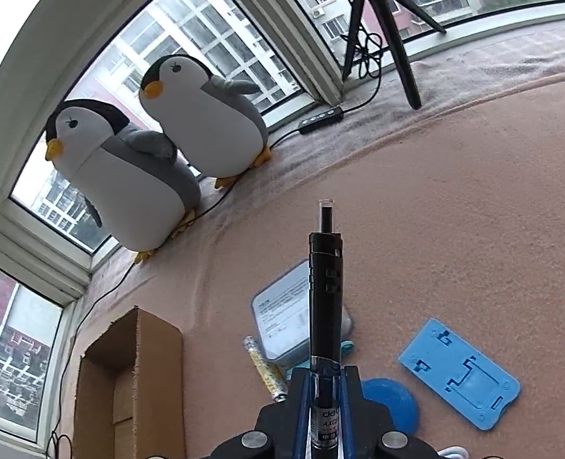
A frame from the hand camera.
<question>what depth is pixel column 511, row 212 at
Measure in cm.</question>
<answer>20.5cm</answer>
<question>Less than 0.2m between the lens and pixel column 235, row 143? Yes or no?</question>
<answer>no</answer>
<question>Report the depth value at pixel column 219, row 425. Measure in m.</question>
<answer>0.246m</answer>
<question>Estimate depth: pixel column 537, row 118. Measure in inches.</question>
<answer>9.4in</answer>
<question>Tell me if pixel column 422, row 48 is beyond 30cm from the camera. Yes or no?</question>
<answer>yes</answer>
